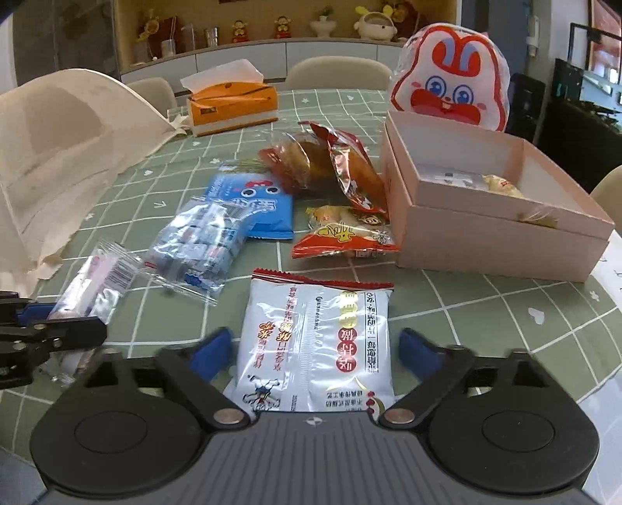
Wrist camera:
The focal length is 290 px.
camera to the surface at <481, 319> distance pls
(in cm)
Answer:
16.3cm.
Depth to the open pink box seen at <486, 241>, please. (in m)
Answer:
Roughly 0.174m from the viewpoint.
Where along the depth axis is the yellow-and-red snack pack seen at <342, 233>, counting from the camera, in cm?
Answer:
That's 20.1cm.
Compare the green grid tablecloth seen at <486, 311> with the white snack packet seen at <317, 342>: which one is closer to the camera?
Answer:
That's the white snack packet.
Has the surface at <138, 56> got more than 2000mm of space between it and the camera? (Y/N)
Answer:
N.
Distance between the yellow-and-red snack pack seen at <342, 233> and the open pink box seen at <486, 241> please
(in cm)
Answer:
They're about 10.2cm apart.
